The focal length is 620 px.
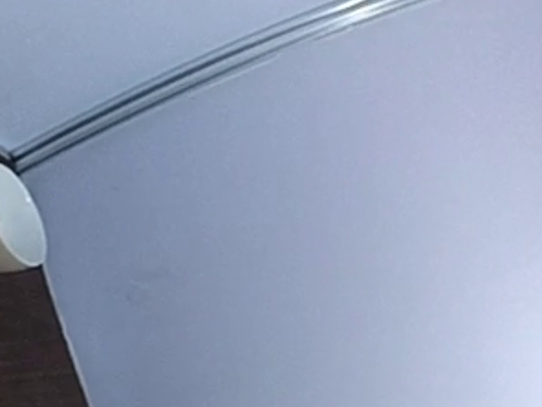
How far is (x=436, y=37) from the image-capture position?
0.842 metres

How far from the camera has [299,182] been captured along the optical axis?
2.664ft

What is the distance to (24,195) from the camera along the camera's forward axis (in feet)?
2.130

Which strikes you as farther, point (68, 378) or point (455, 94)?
point (455, 94)

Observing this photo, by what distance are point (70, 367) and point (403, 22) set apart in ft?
2.136

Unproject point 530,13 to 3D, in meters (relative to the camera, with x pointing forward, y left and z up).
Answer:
(0.834, -0.379, 0.288)

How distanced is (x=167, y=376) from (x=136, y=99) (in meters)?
0.384

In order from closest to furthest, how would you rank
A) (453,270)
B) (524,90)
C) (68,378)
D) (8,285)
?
1. (8,285)
2. (68,378)
3. (453,270)
4. (524,90)

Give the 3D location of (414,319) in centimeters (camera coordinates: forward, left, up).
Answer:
(74.3, -17.9, -14.3)

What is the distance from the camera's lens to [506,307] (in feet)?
2.393

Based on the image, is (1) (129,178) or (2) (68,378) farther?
(1) (129,178)

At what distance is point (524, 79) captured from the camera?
2.646 ft

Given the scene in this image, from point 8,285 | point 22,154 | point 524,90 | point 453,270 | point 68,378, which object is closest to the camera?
point 8,285

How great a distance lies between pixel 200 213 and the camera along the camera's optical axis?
821 mm

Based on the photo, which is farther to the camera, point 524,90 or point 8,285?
point 524,90

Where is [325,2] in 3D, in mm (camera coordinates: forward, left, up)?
(848, -75, 286)

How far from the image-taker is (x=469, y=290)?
0.742m

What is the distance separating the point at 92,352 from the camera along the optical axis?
791 mm

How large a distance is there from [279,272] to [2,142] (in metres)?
0.429

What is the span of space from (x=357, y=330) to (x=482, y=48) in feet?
1.426

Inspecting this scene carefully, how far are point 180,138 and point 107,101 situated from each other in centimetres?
11.8

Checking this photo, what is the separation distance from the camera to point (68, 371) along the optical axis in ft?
2.299

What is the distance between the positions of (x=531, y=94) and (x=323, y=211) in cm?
33.7
